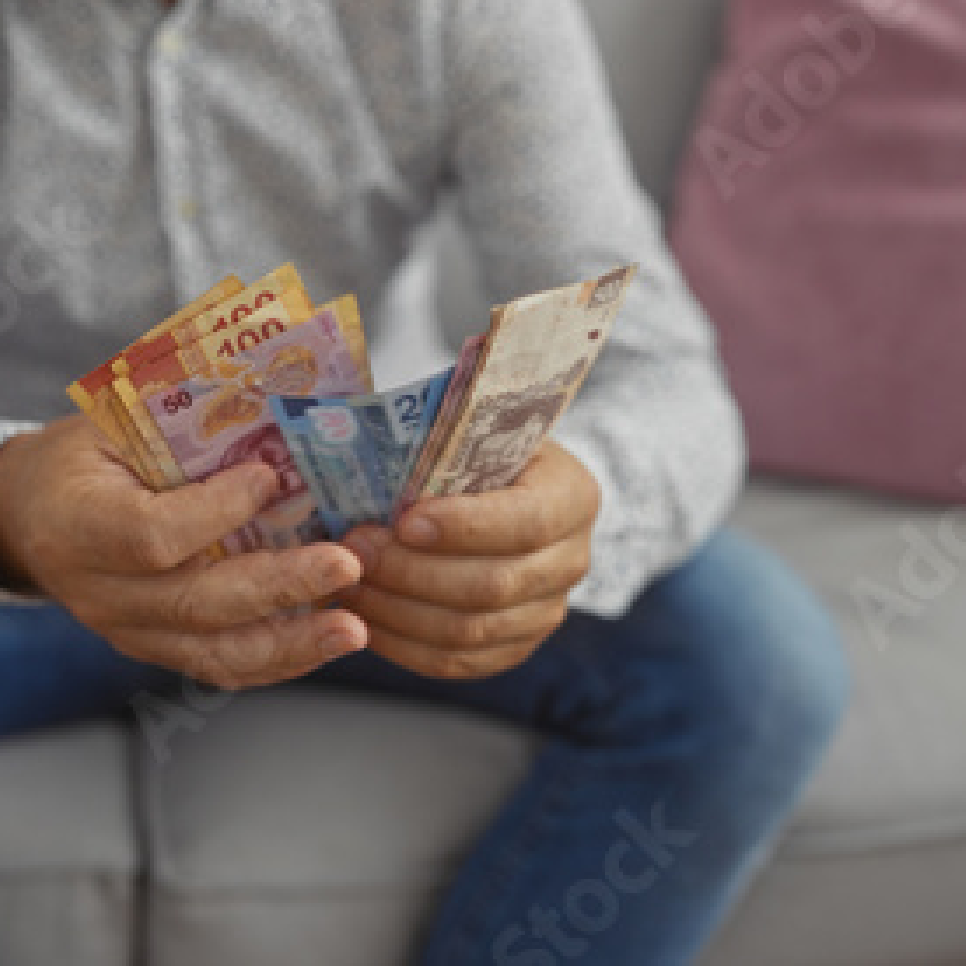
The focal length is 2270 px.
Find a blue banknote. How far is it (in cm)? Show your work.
Location: (358, 446)
Opposite edges: (306, 481), (449, 376)
Size in pixels = √((449 - 306)² + (481 - 376)²) = 177 px
Real size ≈ 6.5 cm
Depth = focal length × real size / size in pixels = 2270 × 6.5 / 177 = 83.4 cm
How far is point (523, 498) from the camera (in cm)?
85.7
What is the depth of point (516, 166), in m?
1.037
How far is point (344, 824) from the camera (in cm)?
102.6
